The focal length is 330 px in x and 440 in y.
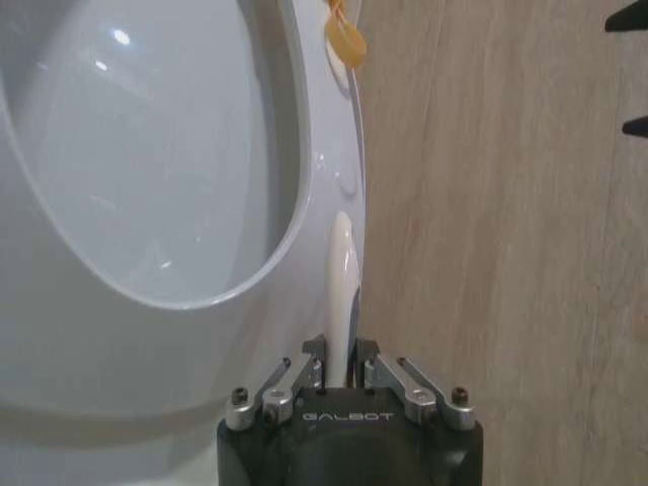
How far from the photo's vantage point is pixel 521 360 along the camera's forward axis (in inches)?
19.89

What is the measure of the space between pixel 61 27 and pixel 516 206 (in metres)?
0.60

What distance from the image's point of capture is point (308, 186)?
292mm

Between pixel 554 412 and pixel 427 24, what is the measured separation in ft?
2.10

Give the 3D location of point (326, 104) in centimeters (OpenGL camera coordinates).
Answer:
(-0.1, 10.8, -33.5)

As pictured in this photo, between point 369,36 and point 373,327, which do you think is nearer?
point 373,327

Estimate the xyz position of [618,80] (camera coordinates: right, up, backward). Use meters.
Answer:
(0.444, 0.190, -0.502)

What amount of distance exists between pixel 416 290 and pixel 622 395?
313 mm

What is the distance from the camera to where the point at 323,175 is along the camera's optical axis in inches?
12.07

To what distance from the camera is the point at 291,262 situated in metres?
0.27

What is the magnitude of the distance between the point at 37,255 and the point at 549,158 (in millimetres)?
640

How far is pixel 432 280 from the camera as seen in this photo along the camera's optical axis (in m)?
0.62

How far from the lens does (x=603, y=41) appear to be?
525 millimetres

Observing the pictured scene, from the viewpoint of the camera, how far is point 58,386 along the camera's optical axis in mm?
180

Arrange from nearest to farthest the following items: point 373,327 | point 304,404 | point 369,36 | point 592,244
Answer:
point 304,404
point 592,244
point 373,327
point 369,36

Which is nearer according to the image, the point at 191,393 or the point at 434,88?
the point at 191,393

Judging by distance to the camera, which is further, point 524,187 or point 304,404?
point 524,187

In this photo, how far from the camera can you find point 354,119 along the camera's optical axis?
0.37m

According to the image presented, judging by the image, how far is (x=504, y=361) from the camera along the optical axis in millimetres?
520

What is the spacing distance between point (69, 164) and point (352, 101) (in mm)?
271

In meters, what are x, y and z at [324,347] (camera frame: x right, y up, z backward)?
(-0.002, -0.044, -0.191)

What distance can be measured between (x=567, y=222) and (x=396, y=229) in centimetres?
29.8

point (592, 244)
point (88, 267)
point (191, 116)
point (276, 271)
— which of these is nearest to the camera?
point (88, 267)
